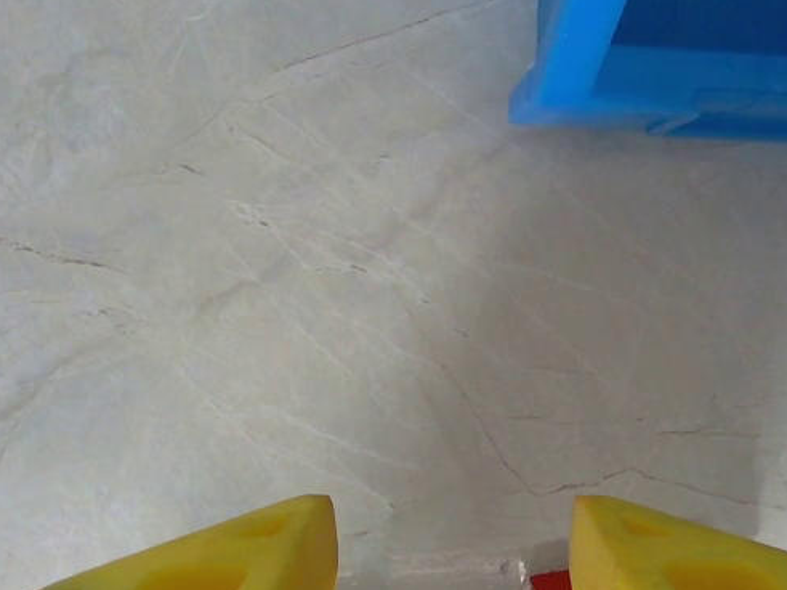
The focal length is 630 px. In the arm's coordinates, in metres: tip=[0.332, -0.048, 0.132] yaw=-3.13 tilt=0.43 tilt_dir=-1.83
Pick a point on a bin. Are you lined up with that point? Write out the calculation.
Bin: at (714, 66)
Where the gripper would land: (408, 385)
Offset right in the picture: about 0.071 m
Offset up in the picture: about 0.086 m
Picture right, in the arm's axes = (cos(yaw), sin(yaw)) = (cos(-3.13), sin(-3.13)) = (-1.000, -0.012)
Picture up, in the arm's axes = (-sin(yaw), cos(yaw)) = (0.012, -1.000)
Move = offset right * picture right + offset up * picture up = 0.071 * (-1.000, -0.012) + 0.086 * (0.012, -1.000) = (-0.070, -0.087) m
New position = tip + move = (0.332, -0.048) + (-0.070, -0.087) = (0.262, -0.135) m
Distance to move = sqrt((-0.070)^2 + (-0.087)^2) = 0.112 m
Lined up (within 0.02 m)? 0.112 >= 0.02, so no
